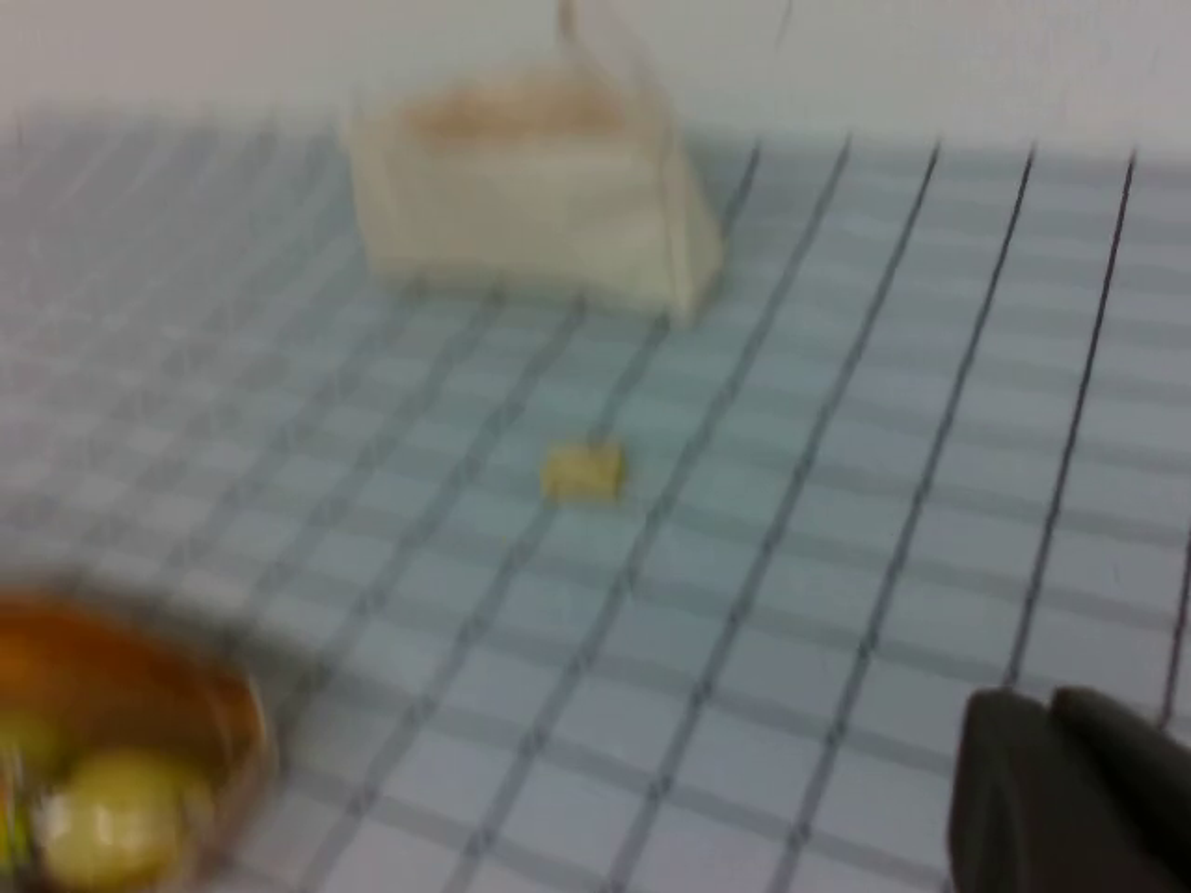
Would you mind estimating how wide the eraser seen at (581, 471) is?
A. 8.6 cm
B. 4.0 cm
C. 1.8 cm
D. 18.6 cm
B

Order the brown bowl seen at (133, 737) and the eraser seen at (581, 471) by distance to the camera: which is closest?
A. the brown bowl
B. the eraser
A

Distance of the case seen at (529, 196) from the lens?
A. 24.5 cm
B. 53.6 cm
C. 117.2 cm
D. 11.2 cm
B

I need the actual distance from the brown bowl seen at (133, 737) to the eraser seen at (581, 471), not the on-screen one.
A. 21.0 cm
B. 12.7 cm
A

